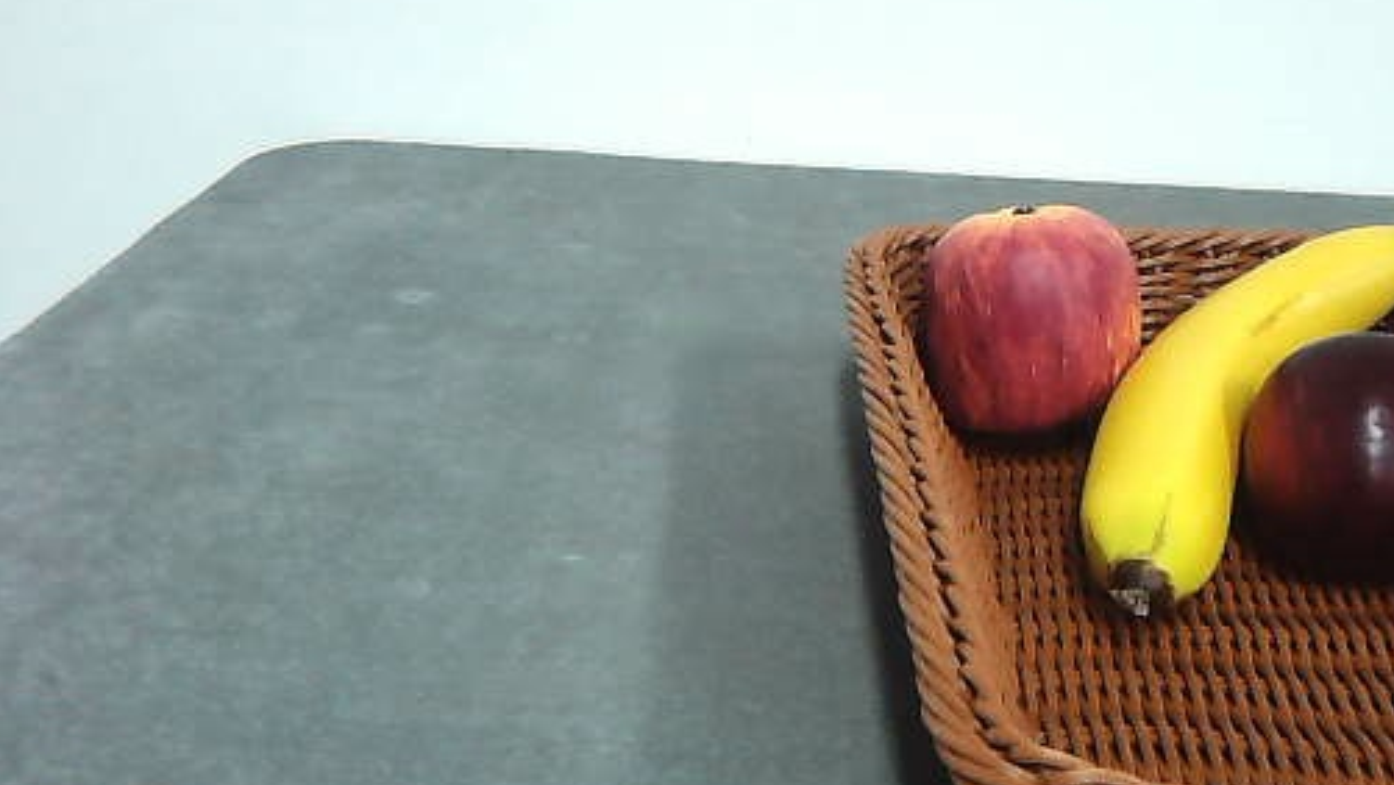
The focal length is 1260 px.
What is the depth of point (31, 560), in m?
0.348
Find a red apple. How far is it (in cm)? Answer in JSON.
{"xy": [1033, 296], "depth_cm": 36.4}
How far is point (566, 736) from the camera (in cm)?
30.1
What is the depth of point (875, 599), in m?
0.353
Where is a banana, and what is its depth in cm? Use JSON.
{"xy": [1158, 496], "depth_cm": 31.8}
